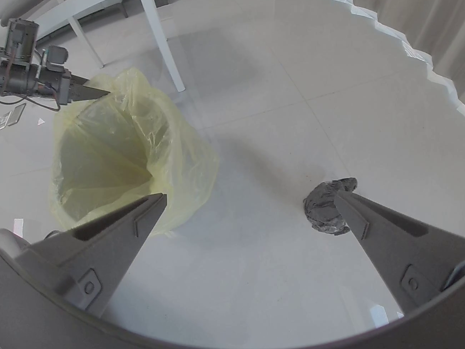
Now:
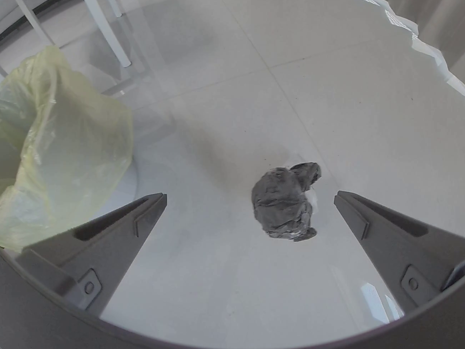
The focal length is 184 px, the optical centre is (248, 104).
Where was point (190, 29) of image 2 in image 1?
[236, 60]
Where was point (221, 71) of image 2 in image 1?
[268, 102]
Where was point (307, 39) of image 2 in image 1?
[336, 75]
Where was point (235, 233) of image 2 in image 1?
[285, 233]
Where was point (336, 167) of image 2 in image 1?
[360, 183]
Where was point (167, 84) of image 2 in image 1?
[222, 110]
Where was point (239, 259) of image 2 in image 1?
[288, 253]
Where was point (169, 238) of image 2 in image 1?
[232, 238]
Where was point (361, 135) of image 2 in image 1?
[380, 158]
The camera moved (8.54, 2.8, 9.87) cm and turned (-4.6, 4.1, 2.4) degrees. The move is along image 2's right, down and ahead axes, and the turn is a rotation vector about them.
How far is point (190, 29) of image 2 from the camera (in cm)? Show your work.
Same point in image 1: (236, 60)
Lens distortion: too large to triangulate
Estimated depth ~ 55.3 cm
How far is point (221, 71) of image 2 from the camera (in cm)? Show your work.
Same point in image 1: (268, 102)
Lens distortion: small
Without the rotation = (268, 102) rotated by (4.6, -4.1, -2.4) degrees = (254, 87)
Disparity in x = 254 - 221 = 33 px
Pixels from centre = 254 - 248 = 6 px
Depth = (focal length * move right - pixels from centre * move ahead) / disparity = (184 * 8.54 - 6 * 9.87) / 33 = (1571.36 - 59.22) / 33 = 1512.14 / 33 = 45.8 cm
